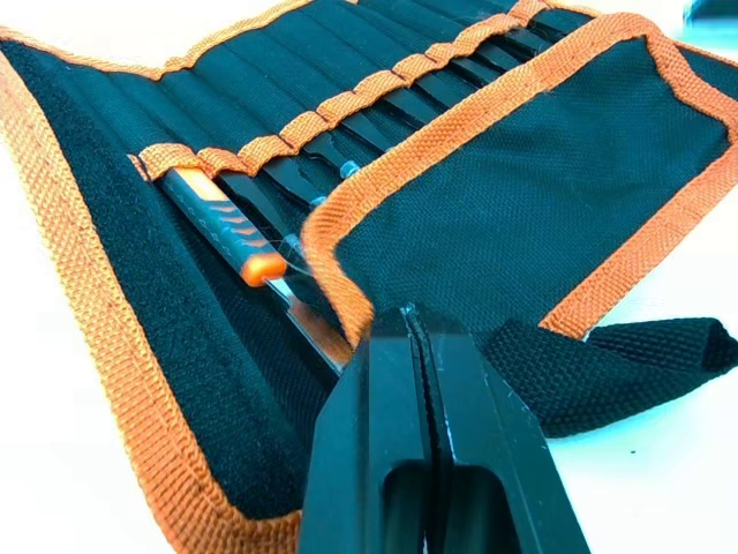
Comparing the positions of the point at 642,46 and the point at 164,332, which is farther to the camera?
the point at 642,46

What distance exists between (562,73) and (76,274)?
0.149 m

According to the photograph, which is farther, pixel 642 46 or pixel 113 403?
pixel 642 46

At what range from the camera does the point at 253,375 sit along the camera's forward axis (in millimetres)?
92

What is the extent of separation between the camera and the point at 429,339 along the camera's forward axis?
0.079 meters

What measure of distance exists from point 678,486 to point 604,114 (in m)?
0.106

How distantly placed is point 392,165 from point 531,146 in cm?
4.2

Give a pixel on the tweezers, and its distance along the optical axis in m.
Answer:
(398, 98), 0.144 m

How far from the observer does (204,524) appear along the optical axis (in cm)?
7.4

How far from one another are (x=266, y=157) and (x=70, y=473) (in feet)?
0.296

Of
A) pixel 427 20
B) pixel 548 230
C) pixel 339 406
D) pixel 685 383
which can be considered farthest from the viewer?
pixel 427 20

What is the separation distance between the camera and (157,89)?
156mm

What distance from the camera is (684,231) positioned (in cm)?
11.8

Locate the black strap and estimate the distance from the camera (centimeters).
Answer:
(611, 358), 9.4 centimeters

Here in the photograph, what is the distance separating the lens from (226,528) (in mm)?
75

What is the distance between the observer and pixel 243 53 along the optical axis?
0.161 m

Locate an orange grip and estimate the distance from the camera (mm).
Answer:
(218,218), 115 mm

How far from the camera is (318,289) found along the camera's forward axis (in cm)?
10.8

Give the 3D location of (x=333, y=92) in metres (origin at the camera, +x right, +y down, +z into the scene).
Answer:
(-0.011, -0.059, 0.146)

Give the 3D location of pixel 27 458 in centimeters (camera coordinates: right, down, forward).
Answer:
(-7.0, 3.7, 9.1)
